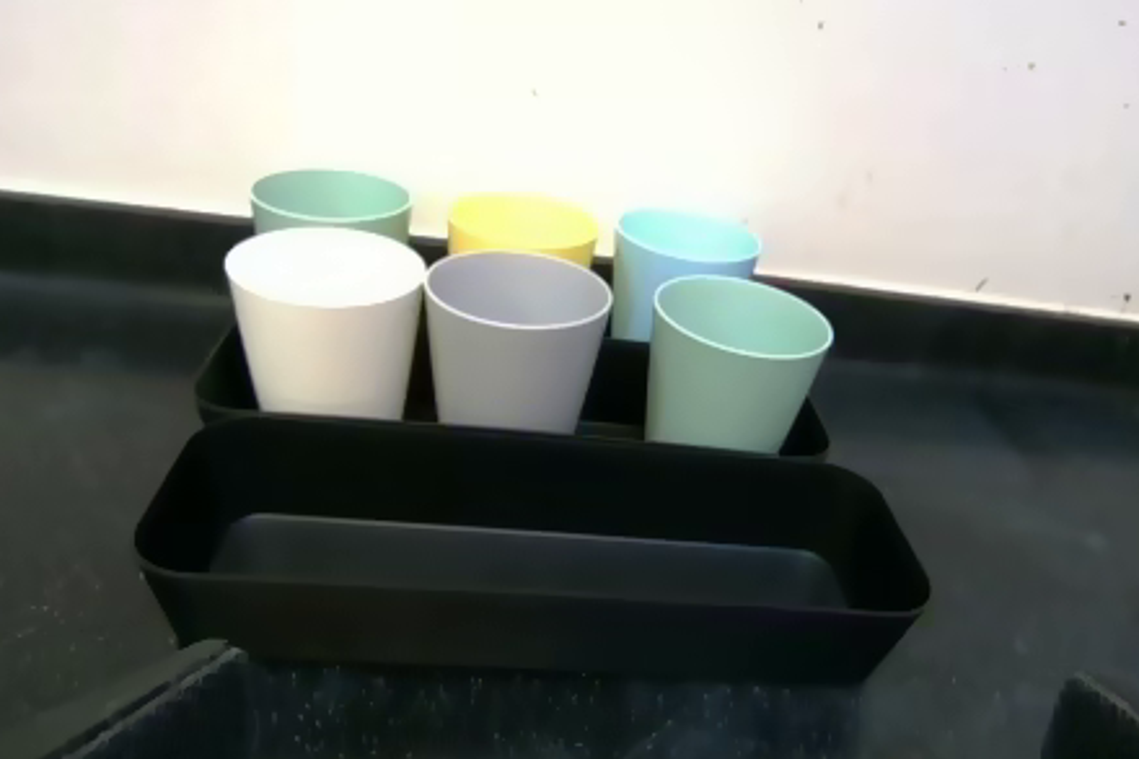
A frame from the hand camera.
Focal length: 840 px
Query: After a vertical flip of this frame, where would the tray at x=384, y=542 appear: left or right?
(A) left
(B) right
Result: A
Query: To push the green cup at x=741, y=356 toward the yellow cup at x=500, y=221, should I put my hand on the right or left side of the green cup at x=741, y=356, as seen from the camera?
(A) right
(B) left
Result: A
Query: Would the NumPy slice img[:, :img.shape[1] // 2] include the white cup at x=327, y=281?
(A) no
(B) yes
Result: B
Query: Suppose the image were accidentally flipped top-to-bottom. On which side of centre would the green cup at x=741, y=356 then be, right or left?
(A) right
(B) left
Result: A
